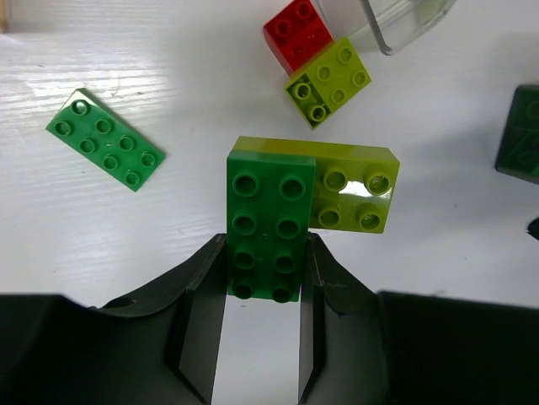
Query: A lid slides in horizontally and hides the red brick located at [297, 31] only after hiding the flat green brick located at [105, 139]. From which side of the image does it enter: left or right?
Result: Left
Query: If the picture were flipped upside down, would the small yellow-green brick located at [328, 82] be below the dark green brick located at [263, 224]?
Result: Yes
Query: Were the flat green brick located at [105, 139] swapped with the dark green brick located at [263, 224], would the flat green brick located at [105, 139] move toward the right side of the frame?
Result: Yes
